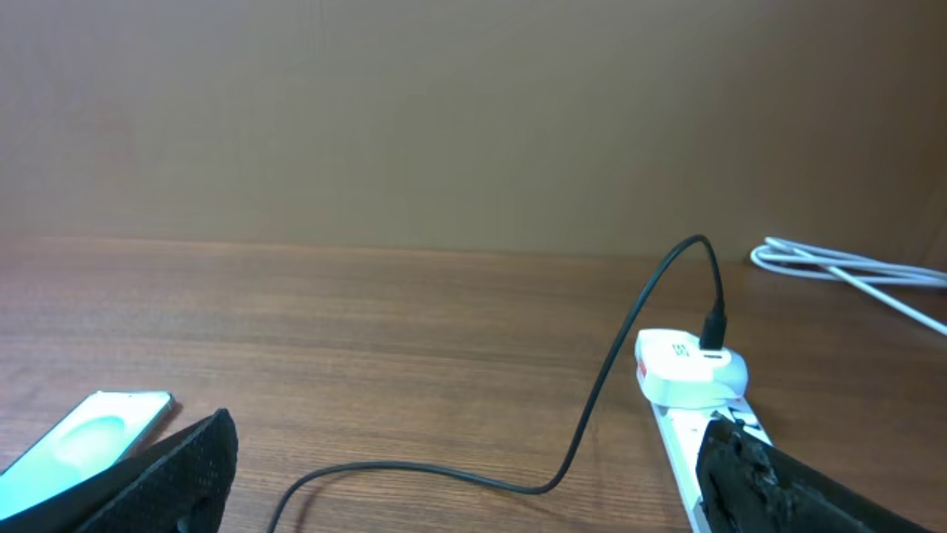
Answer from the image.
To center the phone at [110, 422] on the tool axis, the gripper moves 261 millimeters left and 175 millimeters down.
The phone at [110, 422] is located 368 millimeters from the end effector's fingertips.
